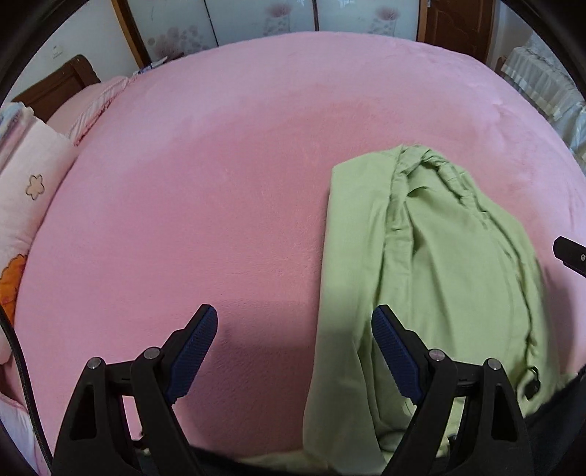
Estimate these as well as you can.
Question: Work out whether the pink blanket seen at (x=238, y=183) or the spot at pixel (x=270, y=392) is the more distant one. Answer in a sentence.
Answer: That would be the pink blanket seen at (x=238, y=183).

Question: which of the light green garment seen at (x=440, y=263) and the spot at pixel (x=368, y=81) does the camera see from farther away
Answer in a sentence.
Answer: The spot at pixel (x=368, y=81), it's more distant.

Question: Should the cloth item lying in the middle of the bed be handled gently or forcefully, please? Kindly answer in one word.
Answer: Gently

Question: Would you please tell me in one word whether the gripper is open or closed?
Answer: Open

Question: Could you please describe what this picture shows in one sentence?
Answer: A light green garment lies partly folded on a bed with a pink cover, with black gripper parts visible at the bottom of the view and pillows at the left edge.

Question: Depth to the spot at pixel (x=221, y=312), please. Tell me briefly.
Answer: Maybe 7.2 in.

